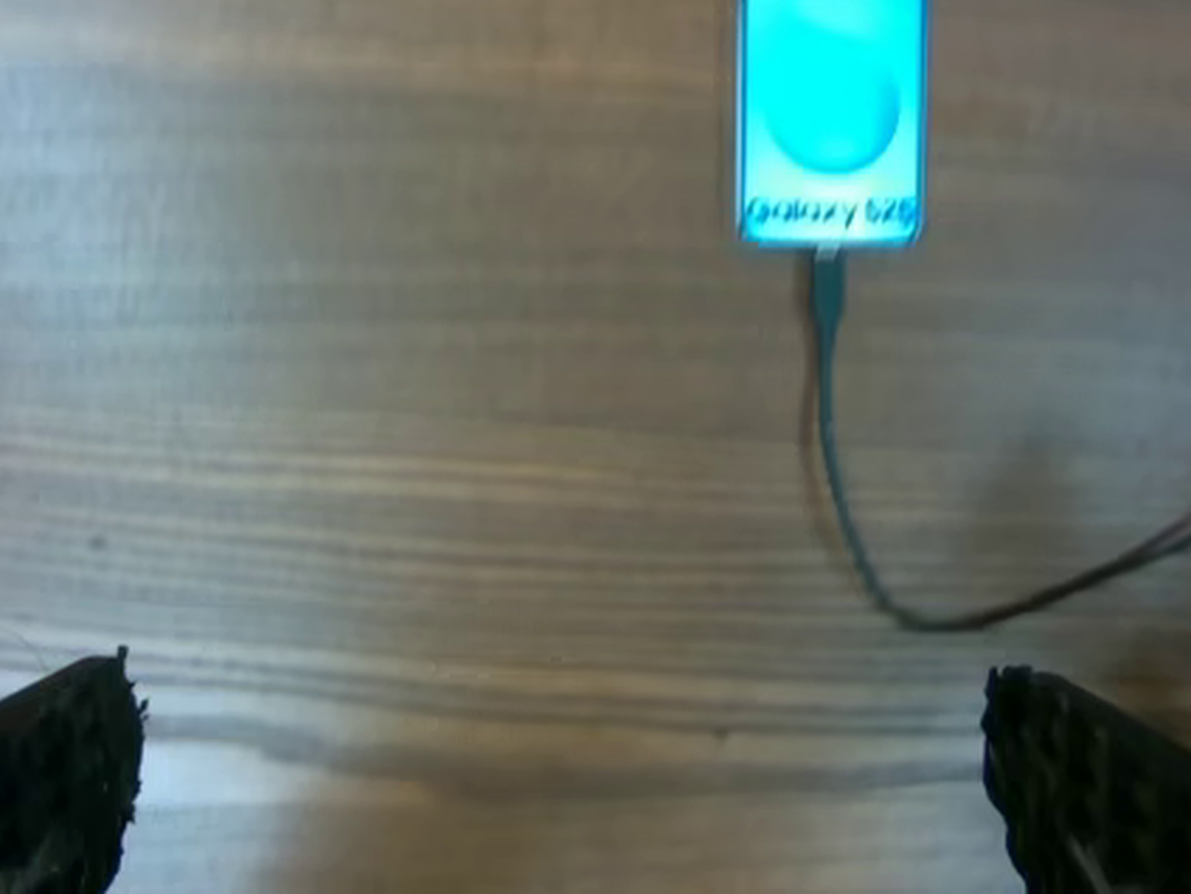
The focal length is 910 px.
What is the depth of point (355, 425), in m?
0.336
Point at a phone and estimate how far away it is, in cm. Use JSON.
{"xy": [832, 105], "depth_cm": 33.5}
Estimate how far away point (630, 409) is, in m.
0.346
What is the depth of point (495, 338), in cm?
33.8
